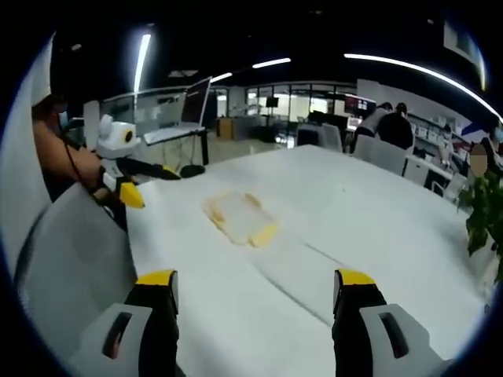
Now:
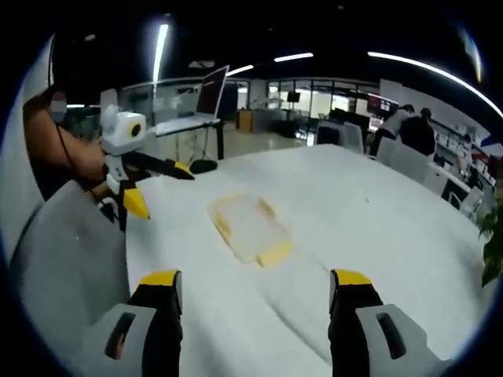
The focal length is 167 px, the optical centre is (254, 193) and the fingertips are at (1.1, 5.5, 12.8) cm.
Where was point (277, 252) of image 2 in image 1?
[267, 235]
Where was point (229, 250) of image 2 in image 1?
[223, 236]
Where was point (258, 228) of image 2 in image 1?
[248, 217]
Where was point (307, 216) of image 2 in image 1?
[291, 206]
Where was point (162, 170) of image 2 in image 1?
[152, 173]
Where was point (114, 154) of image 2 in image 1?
[109, 157]
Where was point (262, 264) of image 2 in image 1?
[254, 245]
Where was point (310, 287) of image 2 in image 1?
[301, 262]
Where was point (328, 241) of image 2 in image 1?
[312, 225]
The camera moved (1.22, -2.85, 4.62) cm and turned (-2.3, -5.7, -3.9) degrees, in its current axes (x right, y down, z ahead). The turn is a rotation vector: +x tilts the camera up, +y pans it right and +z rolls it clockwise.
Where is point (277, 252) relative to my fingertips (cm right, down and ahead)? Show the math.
In image 1: (267, 235)
Lens distortion: too large to triangulate
Depth by eye ≈ 26.7 cm
Right of the camera ≈ 4.0 cm
Down from the camera ≈ 10.0 cm
Offset = (right, down, depth) − fingertips = (4.0, 10.0, 26.7) − (1.1, 5.5, 12.8) = (2.9, 4.5, 13.9) cm
Is that point where the fingertips would close? no
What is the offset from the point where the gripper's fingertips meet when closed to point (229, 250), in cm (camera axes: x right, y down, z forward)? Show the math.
In image 1: (223, 236)
Lens distortion: small
Without the rotation = (223, 236) rotated by (2.3, 5.7, 3.9) degrees = (238, 227)
Parallax in y = 227 − 250 = -23 px
Pixels from centre = 227 − 193 = 34 px
Depth = (focal length × move down − pixels from centre × move ahead) ÷ parallax = (167 × (-2.85) − 34 × 4.62) ÷ (-23) = (-475.95 − 157.08) ÷ (-23) = -633.03 ÷ (-23) = 27.5 cm
Right of the camera ≈ -4.4 cm
Down from the camera ≈ 9.9 cm
Offset = (right, down, depth) − fingertips = (-4.4, 9.9, 27.5) − (1.1, 5.5, 12.8) = (-5.5, 4.4, 14.7) cm
Is that point where the fingertips would close? no
